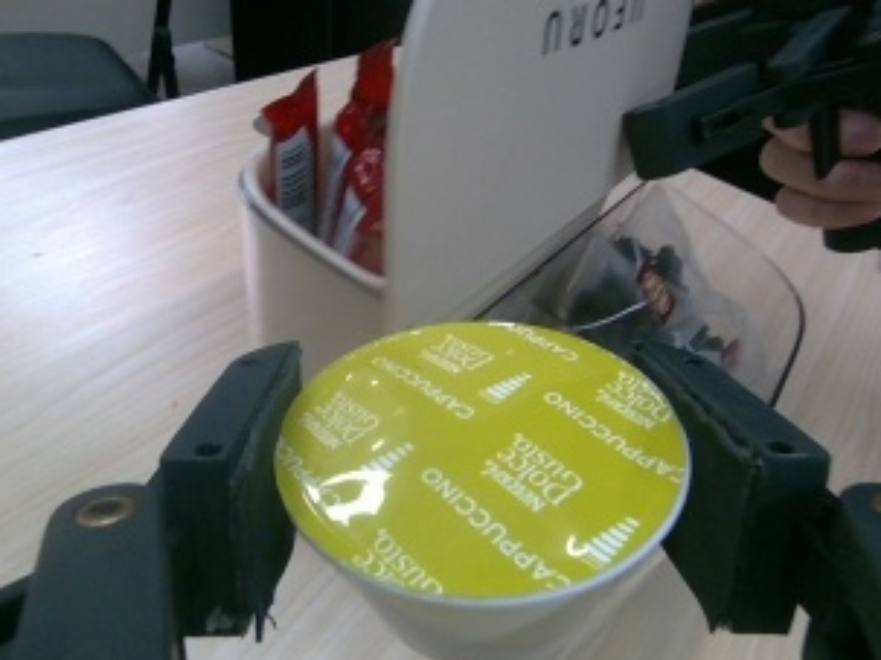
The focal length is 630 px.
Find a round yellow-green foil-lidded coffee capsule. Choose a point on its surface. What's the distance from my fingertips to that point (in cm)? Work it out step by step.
Where the fingertips would meet: at (458, 391), depth ~ 11.4 cm
Round yellow-green foil-lidded coffee capsule: at (484, 443), depth ~ 7.3 cm
Forward = object depth - fingertip depth = 7.3 - 11.4 = -4.1 cm
Right of the fingertips ~ 0.0 cm
Down from the fingertips ~ 0.3 cm
Distance = sqrt(forward**2 + right**2 + down**2) = sqrt((-4.1)**2 + 0.0**2 + 0.3**2) = 4.1 cm
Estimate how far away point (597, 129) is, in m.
0.19
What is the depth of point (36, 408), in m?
0.28
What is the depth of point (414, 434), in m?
0.07
